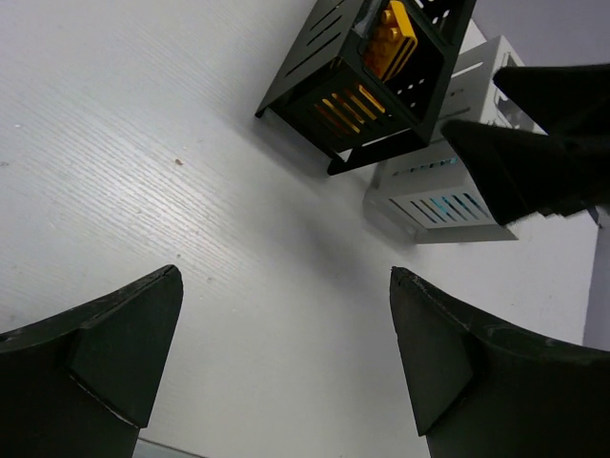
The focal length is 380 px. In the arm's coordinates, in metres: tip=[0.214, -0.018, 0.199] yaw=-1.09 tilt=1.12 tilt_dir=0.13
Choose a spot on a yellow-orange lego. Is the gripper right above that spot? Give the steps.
Yellow-orange lego: pixel (393, 43)
Where the gripper would land: (156, 275)
Error right in the picture: about 0.137 m
Error up in the picture: about 0.183 m
Picture right, in the arm's axes = (cos(yaw), sin(yaw)) = (cos(-1.09), sin(-1.09)) = (0.462, -0.887)
Picture up, in the arm's axes = (-sin(yaw), cos(yaw)) = (0.887, 0.462)
Move = error right * picture right + error up * picture up = 0.137 * (0.462, -0.887) + 0.183 * (0.887, 0.462) = (0.226, -0.037) m
Goal = tip + move = (0.214, -0.018) + (0.226, -0.037) = (0.440, -0.055) m
Length of the move = sqrt(0.226^2 + (-0.037)^2) = 0.229 m
Lined up (within 0.02 m)? 0.229 >= 0.02, so no
